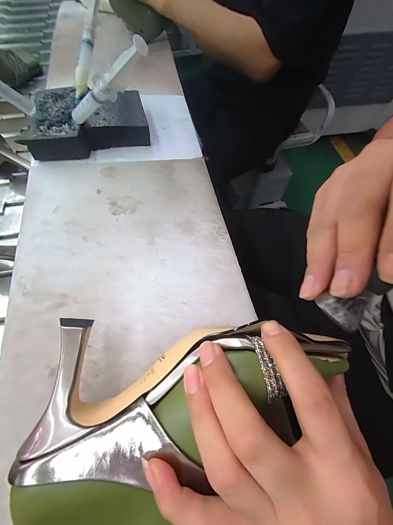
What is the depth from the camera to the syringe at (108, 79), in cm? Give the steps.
Edge pixels: (145, 40), (76, 123)
Actual size across the line of sight ≈ 12.4 cm
Apparent size = √((145 - 76)² + (123 - 40)²) = 108 px
Focal length ≈ 220 px
Distance from the camera = focal length × actual size / apparent size = 220 × 12.4 / 108 = 25.3 cm
